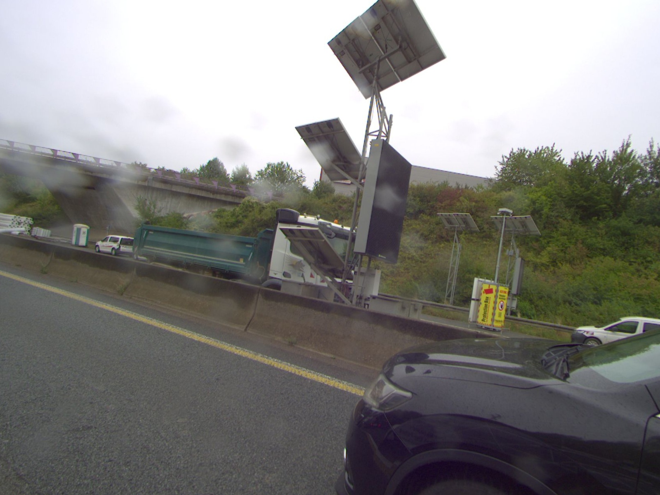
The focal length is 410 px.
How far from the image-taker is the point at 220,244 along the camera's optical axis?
13.2m

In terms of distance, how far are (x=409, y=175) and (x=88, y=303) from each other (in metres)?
6.72

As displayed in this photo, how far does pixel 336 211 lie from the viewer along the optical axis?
44.7 m

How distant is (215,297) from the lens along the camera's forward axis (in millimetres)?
8147

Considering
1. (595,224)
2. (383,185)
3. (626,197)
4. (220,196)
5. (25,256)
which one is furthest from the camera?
(220,196)

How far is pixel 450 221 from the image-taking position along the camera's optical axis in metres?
26.6

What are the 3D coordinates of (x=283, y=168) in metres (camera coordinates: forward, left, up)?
(67.52, 7.48, 12.48)

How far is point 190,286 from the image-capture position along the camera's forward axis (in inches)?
341

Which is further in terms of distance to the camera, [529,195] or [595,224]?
[529,195]

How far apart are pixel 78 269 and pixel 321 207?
35.0 metres

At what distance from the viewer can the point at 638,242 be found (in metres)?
26.9

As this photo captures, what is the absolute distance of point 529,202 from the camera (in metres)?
33.1

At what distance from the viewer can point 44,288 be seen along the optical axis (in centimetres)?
918

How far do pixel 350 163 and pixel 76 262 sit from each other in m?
8.00

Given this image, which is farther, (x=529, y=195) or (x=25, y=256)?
(x=529, y=195)

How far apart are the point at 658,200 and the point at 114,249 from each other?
1747 inches

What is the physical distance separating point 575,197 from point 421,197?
575 inches

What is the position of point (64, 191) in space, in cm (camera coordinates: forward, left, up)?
(5891, 3635, 741)

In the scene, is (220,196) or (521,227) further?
(220,196)

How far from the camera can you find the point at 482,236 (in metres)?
35.4

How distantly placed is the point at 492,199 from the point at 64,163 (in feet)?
160

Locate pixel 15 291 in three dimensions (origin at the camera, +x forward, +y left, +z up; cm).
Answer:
(837, 612, -83)

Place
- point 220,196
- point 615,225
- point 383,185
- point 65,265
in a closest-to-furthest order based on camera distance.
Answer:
point 383,185 → point 65,265 → point 615,225 → point 220,196
